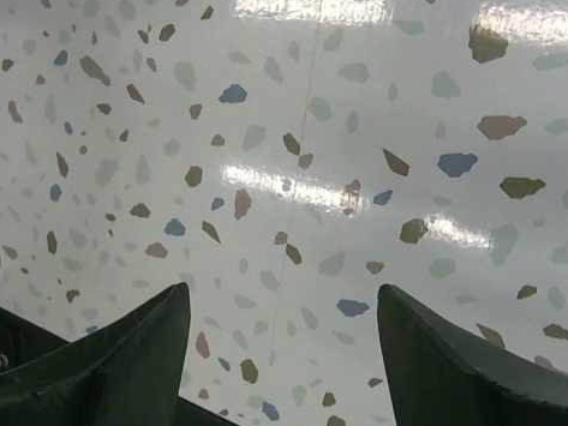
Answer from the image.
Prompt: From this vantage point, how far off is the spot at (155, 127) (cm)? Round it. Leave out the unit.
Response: 32

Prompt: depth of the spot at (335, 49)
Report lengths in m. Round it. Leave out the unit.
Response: 0.25

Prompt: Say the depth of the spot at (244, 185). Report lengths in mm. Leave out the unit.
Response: 297

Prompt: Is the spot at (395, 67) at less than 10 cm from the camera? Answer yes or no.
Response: No

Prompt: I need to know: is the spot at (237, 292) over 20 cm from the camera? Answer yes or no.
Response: Yes

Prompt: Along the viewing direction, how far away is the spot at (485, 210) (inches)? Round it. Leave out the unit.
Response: 9

